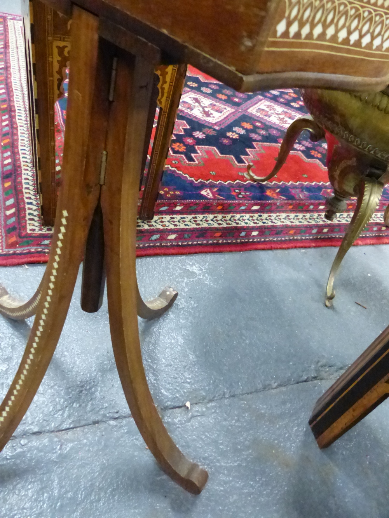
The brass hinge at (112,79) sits 660 millimetres from the camera.
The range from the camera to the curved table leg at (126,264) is 774 millimetres.
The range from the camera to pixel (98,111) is 672 millimetres.
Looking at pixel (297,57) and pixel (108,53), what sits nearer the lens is pixel (297,57).
